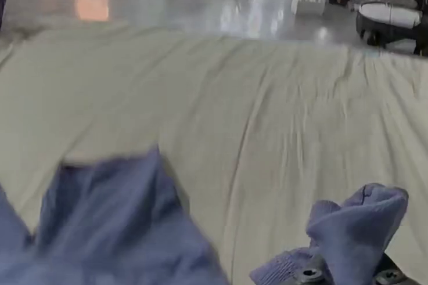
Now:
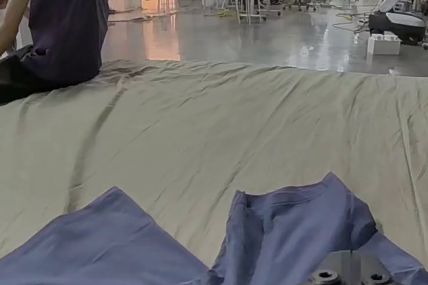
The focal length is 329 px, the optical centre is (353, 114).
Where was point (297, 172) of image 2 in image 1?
[130, 142]
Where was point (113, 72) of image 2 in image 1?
[12, 32]
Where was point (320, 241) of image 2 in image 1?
[124, 211]
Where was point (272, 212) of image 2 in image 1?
[91, 181]
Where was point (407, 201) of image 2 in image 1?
[224, 179]
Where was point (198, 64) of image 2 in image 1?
[89, 25]
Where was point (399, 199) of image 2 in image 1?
[217, 177]
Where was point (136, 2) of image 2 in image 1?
out of view
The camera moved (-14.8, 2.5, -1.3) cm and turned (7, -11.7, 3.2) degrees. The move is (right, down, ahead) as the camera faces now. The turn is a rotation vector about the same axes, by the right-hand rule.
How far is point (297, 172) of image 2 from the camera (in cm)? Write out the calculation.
In image 1: (130, 142)
Lens distortion: too large to triangulate
Estimated depth: about 46.6 cm
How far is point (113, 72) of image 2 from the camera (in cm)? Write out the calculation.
In image 1: (12, 32)
Lens distortion: too large to triangulate
Estimated depth: about 84.7 cm
